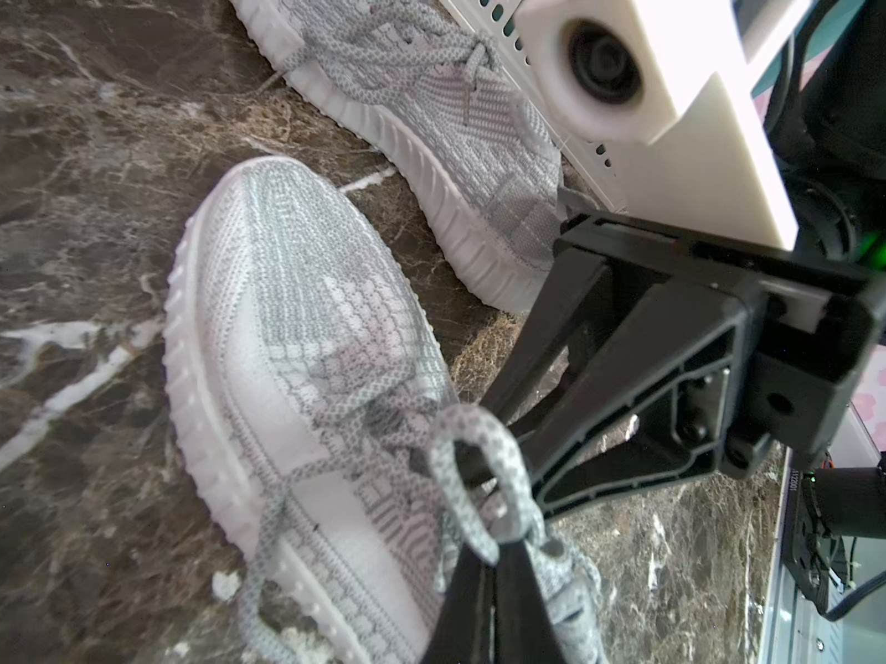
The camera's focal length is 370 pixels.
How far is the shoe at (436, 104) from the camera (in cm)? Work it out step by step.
Real size ≈ 7.1 cm
Opposite edges: (383, 152), (494, 54)
Size in the image = √((494 - 383)² + (152 - 54)²) = 148 px
Depth = focal length · real size / size in the image = 370 · 7.1 / 148 = 17.8 cm
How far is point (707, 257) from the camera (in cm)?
11.3
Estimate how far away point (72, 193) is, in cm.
13.0
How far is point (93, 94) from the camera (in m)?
0.141
